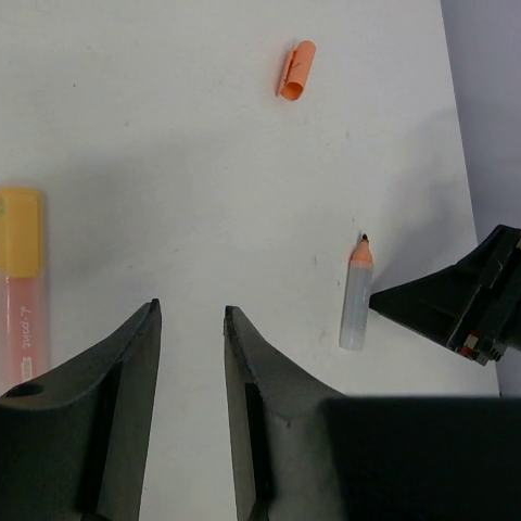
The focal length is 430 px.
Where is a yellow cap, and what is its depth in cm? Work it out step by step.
Location: (18, 206)
Opposite edges: (17, 187), (19, 277)
Span in pixels = √((19 - 17)² + (277 - 187)²) = 90 px
Physical span ≈ 4.5 cm
Distance from the camera = focal length · physical span / span in pixels = 430 · 4.5 / 90 = 21.5 cm
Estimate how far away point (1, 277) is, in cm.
20.7
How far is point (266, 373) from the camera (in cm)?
8.7
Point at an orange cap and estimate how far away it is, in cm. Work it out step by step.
Location: (299, 64)
Opposite edges: (287, 99), (305, 40)
Span in pixels = √((305 - 287)² + (99 - 40)²) = 62 px
Physical span ≈ 4.4 cm
Distance from the camera = focal length · physical span / span in pixels = 430 · 4.4 / 62 = 30.5 cm
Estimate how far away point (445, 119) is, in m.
0.47
